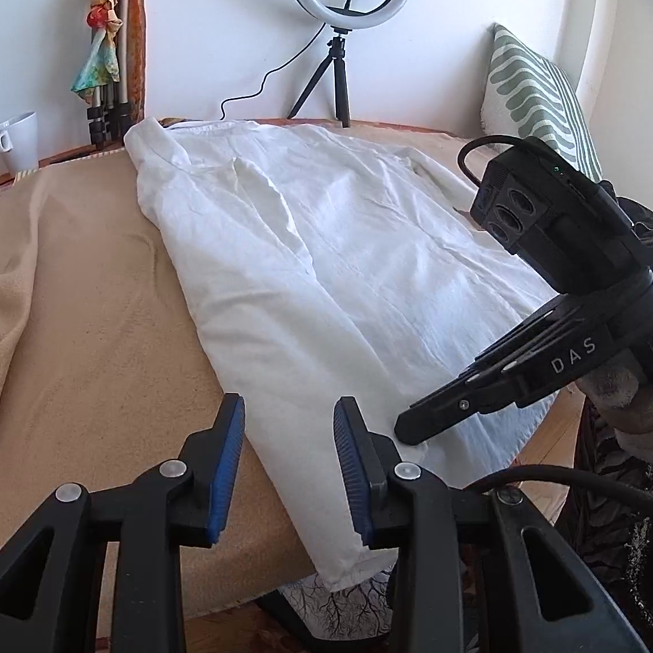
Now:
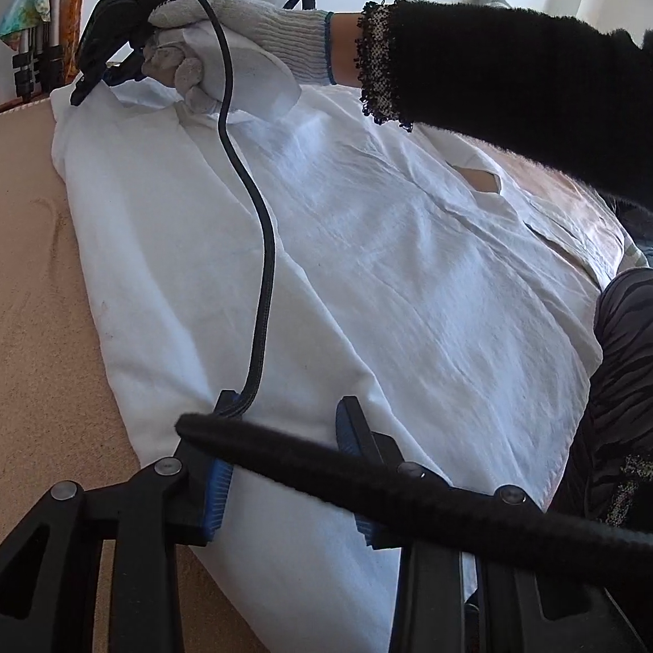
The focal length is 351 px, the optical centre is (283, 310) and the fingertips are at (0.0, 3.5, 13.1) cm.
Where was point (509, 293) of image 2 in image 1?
[487, 307]
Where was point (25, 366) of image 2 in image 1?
[141, 345]
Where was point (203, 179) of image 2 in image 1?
[258, 227]
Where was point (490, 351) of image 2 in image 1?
[462, 344]
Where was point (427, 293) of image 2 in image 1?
[415, 305]
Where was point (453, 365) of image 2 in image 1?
[430, 352]
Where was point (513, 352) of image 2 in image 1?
[482, 345]
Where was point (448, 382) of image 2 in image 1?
[425, 363]
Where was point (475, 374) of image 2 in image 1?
[447, 359]
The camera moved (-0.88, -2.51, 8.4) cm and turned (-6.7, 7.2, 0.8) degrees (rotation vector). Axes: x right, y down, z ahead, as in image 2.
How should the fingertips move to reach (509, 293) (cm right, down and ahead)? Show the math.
Same point in image 1: (487, 307)
Lens distortion: too large to triangulate
Depth by eye ≈ 19.4 cm
Right of the camera ≈ 14.7 cm
Down from the camera ≈ -1.1 cm
From the fingertips = (right, down, depth) - fingertips = (14.7, -1.1, 19.4) - (0.0, 3.5, 13.1) = (14.7, -4.6, 6.3) cm
Is that point where the fingertips would close? no
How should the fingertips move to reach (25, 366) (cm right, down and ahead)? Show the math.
Same point in image 1: (141, 345)
Lens distortion: too large to triangulate
Depth by eye ≈ 11.6 cm
Right of the camera ≈ -10.8 cm
Down from the camera ≈ 2.3 cm
From the fingertips = (right, down, depth) - fingertips = (-10.8, 2.3, 11.6) - (0.0, 3.5, 13.1) = (-10.8, -1.2, -1.5) cm
Is that point where the fingertips would close? no
